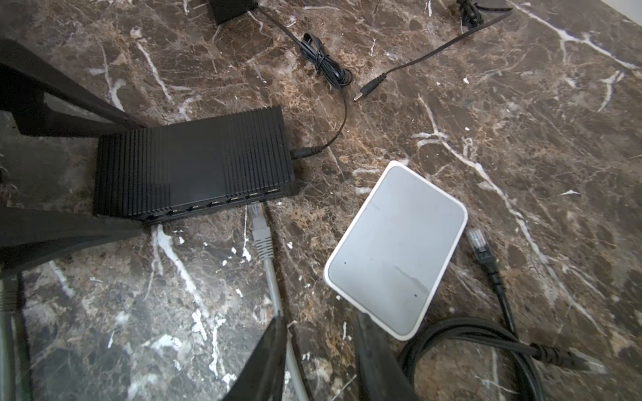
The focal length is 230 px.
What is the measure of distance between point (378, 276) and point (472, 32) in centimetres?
28.5

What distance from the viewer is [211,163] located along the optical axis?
0.558 feet

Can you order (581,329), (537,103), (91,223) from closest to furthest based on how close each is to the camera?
(91,223)
(581,329)
(537,103)

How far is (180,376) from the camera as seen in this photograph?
14.9 cm

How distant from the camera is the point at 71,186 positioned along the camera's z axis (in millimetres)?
186

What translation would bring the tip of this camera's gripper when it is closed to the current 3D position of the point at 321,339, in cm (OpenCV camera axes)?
(0.1, 4.3, 6.5)

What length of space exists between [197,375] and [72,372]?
8.2 cm

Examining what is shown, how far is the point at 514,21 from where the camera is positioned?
0.879ft

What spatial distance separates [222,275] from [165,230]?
0.194 feet

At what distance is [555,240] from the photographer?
188 millimetres

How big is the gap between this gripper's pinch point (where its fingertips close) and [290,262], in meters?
0.083

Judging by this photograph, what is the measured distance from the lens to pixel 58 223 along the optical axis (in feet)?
0.403

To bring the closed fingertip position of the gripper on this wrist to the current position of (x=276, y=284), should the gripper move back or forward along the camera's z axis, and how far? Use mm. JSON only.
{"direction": "forward", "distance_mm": 73}

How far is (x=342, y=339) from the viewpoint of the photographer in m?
0.160

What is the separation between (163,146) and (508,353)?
292 mm

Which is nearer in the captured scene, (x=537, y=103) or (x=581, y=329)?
(x=581, y=329)

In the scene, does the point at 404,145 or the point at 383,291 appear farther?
the point at 404,145

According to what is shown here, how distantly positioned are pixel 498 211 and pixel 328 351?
0.177 meters

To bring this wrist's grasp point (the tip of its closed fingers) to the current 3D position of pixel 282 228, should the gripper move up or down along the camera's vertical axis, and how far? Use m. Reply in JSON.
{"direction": "up", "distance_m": 0.028}

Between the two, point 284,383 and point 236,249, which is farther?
point 236,249

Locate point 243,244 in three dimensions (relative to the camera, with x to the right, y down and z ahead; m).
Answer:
(-0.061, 0.034, 0.177)

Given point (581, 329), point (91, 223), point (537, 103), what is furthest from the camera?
point (537, 103)

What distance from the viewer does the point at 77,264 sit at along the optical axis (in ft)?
0.550

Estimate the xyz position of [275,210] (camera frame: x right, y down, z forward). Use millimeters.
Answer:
(-38, 10, 187)

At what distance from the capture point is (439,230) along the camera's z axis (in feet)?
0.537

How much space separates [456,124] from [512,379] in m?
0.197

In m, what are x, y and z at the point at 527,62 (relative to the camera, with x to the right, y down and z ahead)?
(0.228, -0.140, 0.248)
